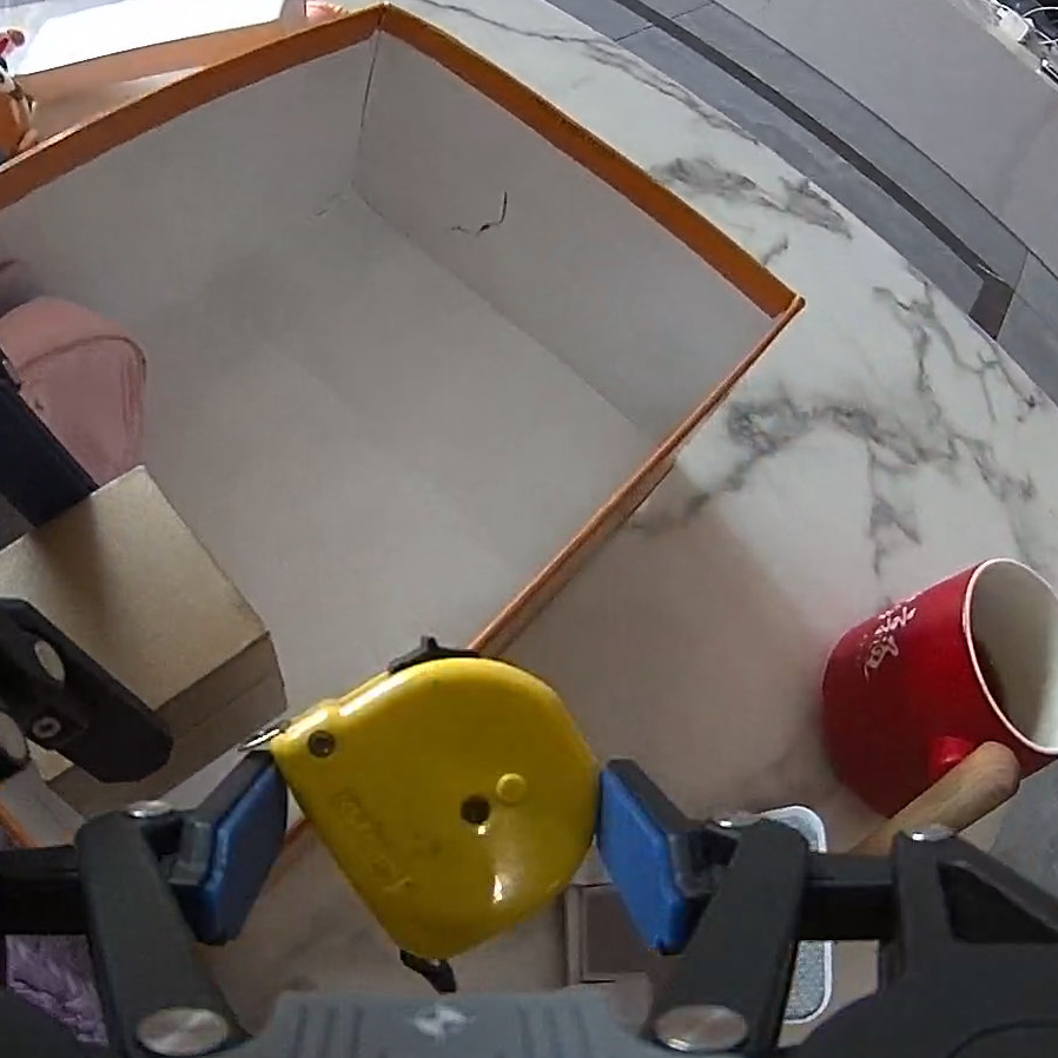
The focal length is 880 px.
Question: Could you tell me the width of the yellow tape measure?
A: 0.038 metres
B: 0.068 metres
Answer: A

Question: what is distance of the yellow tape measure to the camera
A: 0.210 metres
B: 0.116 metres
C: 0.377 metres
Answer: B

